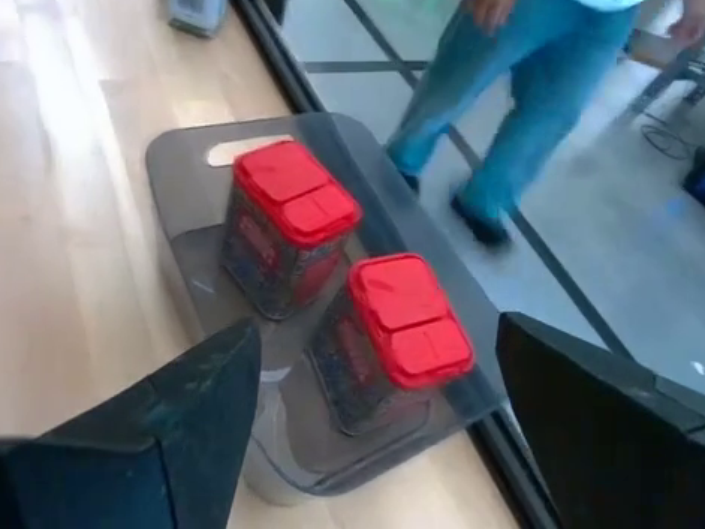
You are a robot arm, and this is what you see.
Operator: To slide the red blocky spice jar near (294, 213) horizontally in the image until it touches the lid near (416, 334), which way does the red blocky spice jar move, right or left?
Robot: right
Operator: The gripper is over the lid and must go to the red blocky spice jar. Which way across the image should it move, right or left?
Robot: left
